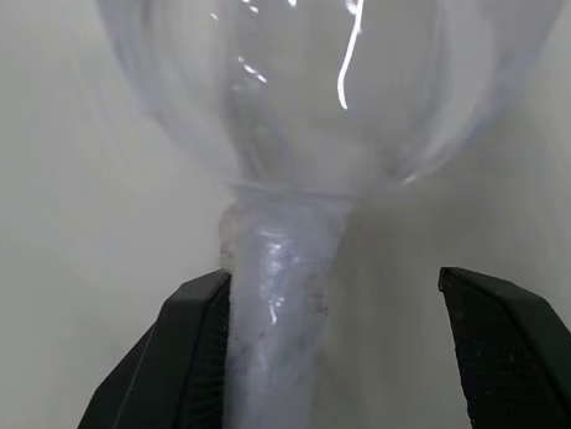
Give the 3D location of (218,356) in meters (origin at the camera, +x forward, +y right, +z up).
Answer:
(0.074, -0.010, -0.022)

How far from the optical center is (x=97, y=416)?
0.062 m

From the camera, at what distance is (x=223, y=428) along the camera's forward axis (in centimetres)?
7.2

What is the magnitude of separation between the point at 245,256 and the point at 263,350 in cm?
1.7

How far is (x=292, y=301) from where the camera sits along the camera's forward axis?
86 mm

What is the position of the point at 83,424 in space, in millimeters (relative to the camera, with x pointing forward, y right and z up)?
(61, -26, -27)

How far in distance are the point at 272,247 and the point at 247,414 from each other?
0.095 ft

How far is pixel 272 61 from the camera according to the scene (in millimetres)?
110

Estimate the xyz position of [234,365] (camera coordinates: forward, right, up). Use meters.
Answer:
(0.079, -0.008, -0.025)

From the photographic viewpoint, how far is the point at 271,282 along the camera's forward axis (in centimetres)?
8.5

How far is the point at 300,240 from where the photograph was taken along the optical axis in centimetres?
9.0

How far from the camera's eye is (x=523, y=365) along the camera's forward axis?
0.225 feet

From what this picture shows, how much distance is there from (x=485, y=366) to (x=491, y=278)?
1.6cm

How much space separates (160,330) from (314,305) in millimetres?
30

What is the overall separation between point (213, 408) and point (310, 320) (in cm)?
2.5

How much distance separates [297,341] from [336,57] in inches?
2.52

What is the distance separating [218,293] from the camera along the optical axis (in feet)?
0.247

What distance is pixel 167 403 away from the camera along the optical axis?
61 millimetres
